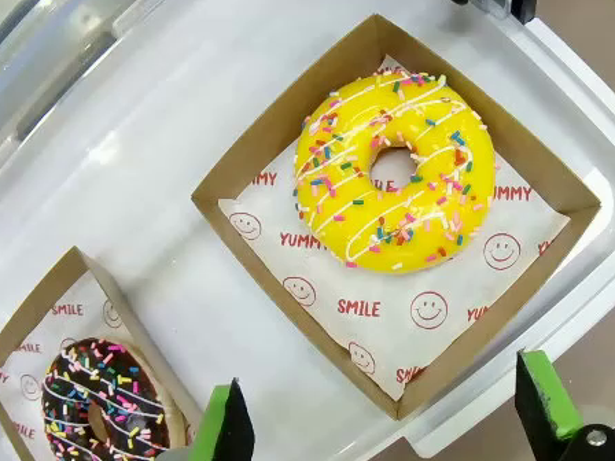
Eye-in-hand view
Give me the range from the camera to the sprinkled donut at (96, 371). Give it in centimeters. ~21.9 cm
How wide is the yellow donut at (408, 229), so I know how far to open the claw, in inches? ~3.5 in
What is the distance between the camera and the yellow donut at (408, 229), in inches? ~8.2 in
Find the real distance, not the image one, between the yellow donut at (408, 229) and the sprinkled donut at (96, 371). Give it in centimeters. ~17.0 cm
